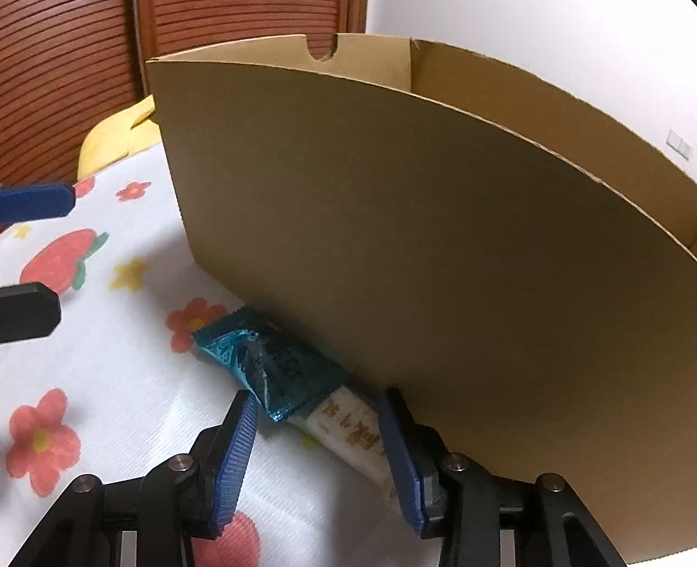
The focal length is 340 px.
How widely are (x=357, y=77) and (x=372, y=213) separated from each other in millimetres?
183

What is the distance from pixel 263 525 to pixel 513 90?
1.038 feet

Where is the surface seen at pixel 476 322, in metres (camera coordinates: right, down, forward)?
(0.030, 0.009, 0.075)

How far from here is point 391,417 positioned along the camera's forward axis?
100 mm

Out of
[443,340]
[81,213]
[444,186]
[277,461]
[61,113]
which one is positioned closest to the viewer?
[444,186]

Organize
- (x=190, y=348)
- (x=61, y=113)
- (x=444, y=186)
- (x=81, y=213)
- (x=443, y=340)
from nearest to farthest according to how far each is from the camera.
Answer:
1. (x=444, y=186)
2. (x=443, y=340)
3. (x=190, y=348)
4. (x=81, y=213)
5. (x=61, y=113)

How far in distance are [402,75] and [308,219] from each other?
0.746ft

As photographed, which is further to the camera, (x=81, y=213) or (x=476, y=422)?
(x=81, y=213)

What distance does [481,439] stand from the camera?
9.9cm

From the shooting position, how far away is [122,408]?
0.121 metres

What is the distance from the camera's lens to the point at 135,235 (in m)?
0.204

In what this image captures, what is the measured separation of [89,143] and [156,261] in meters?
0.532

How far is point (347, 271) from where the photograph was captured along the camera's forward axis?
0.314 feet

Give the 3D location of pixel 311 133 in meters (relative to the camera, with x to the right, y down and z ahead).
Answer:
(-0.008, -0.035, 0.073)

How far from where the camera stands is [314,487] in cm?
11.3

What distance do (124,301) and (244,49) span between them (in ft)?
0.504

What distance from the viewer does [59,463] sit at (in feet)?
0.307

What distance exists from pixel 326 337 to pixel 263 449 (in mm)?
53

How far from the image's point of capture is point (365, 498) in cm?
11.2

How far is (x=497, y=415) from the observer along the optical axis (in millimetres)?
87

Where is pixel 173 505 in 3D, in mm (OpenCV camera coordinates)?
(-37, 48, 54)

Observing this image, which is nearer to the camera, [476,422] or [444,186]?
[444,186]

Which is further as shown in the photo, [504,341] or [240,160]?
[240,160]
